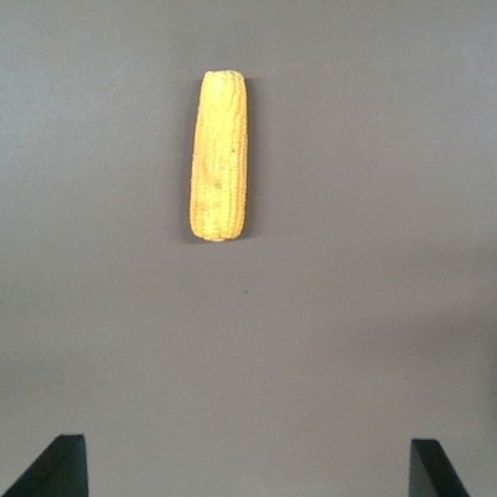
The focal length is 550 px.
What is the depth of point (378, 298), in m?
0.57
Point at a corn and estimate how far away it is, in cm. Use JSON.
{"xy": [221, 131], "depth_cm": 49.3}
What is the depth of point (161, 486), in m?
0.60
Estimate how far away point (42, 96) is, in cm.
52.2
